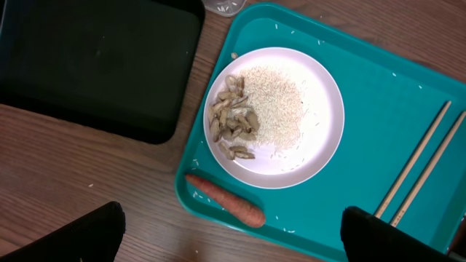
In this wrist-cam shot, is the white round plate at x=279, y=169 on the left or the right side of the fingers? Right.
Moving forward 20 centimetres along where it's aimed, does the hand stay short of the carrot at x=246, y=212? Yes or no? No.
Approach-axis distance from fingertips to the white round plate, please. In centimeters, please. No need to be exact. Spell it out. Twenty-one centimetres.
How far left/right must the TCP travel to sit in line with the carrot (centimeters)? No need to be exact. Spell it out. Right: two centimetres.
